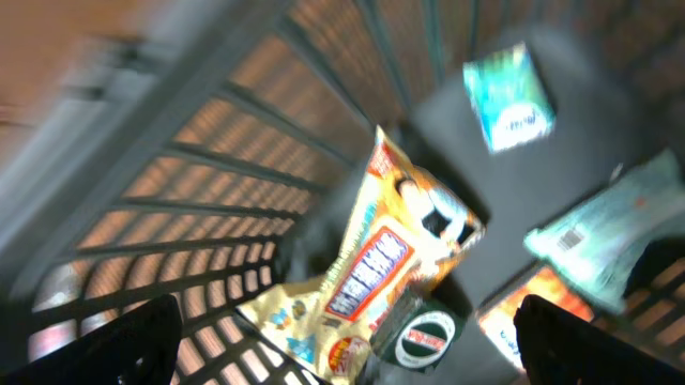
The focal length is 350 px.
Measuring in pixels up from the bottom edge of the photo, is the teal packet at (512,107) at a greater height than the green packet at (593,242)?
Answer: yes
Relative to the green packet at (593,242), is the camera's pointing error a leftward one?
Answer: yes
